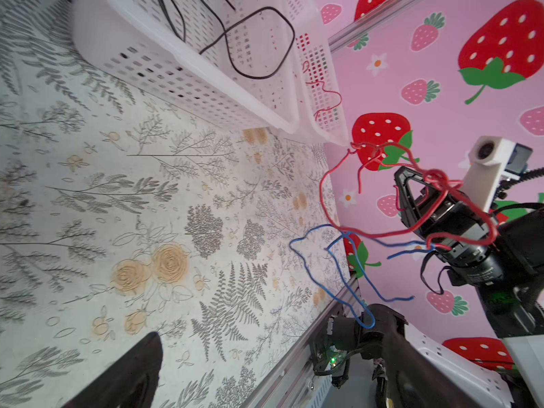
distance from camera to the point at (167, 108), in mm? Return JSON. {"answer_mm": 278}
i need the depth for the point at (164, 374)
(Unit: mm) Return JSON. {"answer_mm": 210}
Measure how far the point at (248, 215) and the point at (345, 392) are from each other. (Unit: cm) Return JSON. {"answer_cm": 47.1}
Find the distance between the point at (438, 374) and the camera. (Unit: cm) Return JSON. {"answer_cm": 6.0}
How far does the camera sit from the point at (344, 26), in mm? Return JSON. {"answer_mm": 752}
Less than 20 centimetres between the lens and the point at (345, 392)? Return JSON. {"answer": false}
